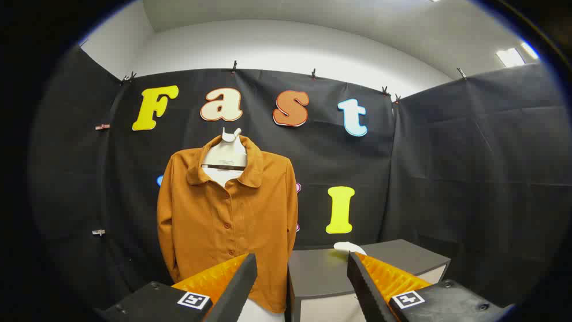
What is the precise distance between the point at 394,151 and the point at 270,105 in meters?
0.85

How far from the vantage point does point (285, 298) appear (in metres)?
0.44

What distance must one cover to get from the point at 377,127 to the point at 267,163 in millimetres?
882

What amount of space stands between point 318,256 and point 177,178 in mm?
541

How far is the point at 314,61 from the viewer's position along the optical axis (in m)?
1.12

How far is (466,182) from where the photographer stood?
0.61 m

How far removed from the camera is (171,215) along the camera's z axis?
461mm

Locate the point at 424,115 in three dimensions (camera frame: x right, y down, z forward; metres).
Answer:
(0.868, -0.364, 0.943)

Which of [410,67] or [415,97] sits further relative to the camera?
[410,67]

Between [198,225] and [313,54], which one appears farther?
[313,54]

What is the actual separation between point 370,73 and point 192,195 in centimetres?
144.2

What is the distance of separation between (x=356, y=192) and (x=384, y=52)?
1472mm

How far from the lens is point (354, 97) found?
43.67 inches

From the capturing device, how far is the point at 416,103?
101.1 cm

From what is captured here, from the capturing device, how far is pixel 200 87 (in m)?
0.92

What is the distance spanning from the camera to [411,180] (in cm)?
97.1

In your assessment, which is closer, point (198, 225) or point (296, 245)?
point (198, 225)

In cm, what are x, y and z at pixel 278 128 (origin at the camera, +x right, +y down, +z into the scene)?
(-4.0, -20.0, 98.9)

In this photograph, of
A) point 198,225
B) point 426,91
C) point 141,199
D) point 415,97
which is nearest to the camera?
point 198,225

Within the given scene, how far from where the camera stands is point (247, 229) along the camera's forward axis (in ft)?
1.61

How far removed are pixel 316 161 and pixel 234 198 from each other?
59.9cm

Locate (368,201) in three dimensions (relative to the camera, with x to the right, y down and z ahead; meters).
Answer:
(0.494, 0.275, 1.038)

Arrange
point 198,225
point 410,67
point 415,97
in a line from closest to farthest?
point 198,225 < point 415,97 < point 410,67
